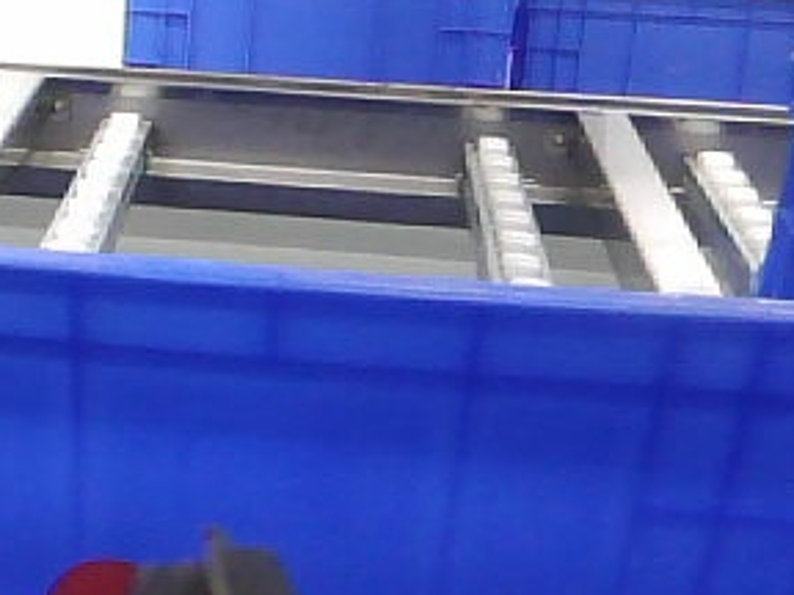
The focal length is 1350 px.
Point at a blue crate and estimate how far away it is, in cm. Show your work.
Pixel: (279, 9)
Opposite edges: (129, 1), (511, 21)
Size in the image = √((511 - 129)² + (21 - 1)²) = 383 px
Physical size ≈ 35.9 cm
Distance from the camera = focal length × physical size / size in the image = 1350 × 35.9 / 383 = 126.5 cm
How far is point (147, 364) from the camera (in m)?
0.462
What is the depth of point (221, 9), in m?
1.277
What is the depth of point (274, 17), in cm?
127.4
